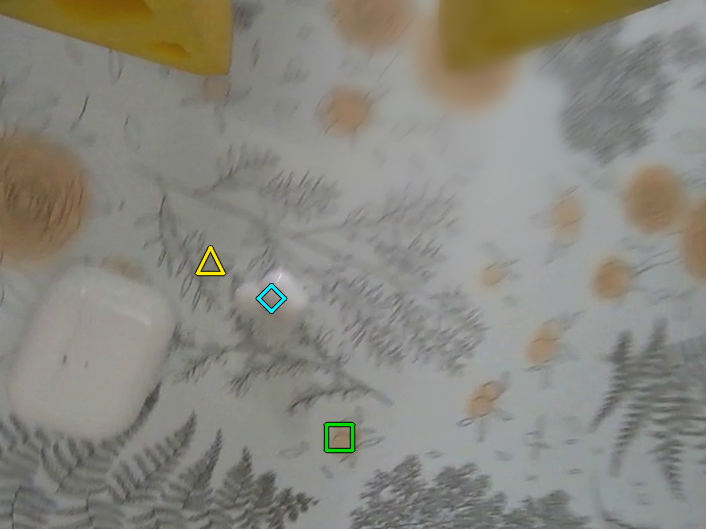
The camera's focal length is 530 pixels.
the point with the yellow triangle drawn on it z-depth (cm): 19.8
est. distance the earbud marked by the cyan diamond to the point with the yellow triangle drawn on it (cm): 2.7
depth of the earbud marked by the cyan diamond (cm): 20.6
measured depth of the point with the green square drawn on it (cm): 22.2
